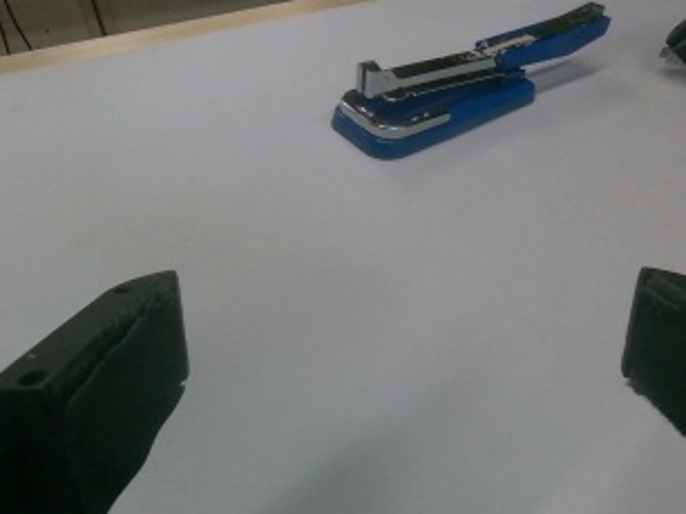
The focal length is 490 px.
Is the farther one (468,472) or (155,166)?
(155,166)

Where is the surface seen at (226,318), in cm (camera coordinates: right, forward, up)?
(-4.4, 18.6, -2.3)

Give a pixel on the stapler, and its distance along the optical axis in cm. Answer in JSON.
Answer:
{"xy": [463, 81], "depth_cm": 28.6}

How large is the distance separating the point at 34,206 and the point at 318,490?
190 mm

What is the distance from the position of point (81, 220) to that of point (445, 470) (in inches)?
7.49

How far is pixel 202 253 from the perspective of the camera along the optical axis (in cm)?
21.1

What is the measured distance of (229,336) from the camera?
180 mm

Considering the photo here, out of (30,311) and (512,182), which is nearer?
(30,311)

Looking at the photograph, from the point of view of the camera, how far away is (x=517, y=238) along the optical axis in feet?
0.725

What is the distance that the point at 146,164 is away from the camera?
0.259m

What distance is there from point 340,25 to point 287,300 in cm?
30.5

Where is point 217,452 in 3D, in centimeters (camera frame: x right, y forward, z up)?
(-3.8, 14.9, -6.0)

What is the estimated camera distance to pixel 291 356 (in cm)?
17.4

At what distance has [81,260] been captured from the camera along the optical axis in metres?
0.207

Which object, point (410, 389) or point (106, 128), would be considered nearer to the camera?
point (410, 389)

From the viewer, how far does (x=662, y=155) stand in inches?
10.76

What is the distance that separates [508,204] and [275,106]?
0.517 feet

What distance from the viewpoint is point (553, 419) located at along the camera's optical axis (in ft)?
0.517
